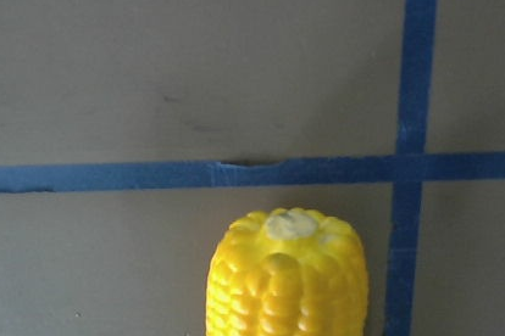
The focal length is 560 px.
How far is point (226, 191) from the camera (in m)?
0.20
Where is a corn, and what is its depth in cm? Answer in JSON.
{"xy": [287, 280], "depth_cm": 15.6}
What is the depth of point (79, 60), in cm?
18.1
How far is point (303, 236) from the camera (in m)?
0.17
